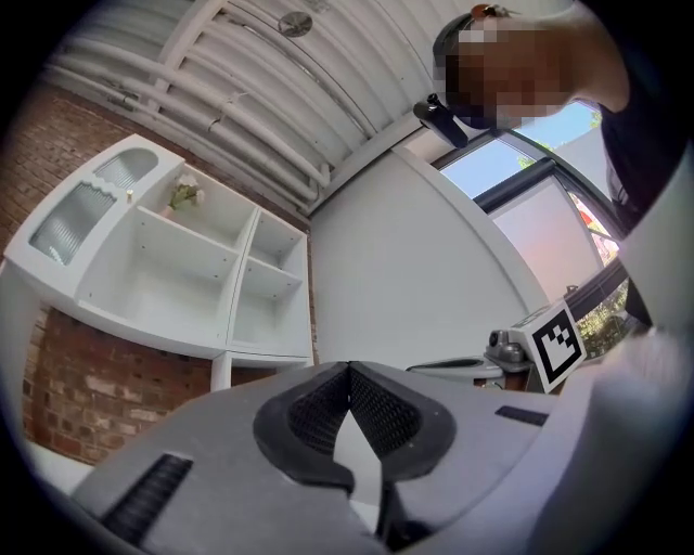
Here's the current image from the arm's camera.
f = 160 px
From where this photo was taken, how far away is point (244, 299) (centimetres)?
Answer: 72.9
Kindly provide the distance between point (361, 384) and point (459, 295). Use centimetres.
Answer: 74.1
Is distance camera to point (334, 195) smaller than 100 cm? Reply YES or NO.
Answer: NO
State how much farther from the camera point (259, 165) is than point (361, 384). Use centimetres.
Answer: 102.1
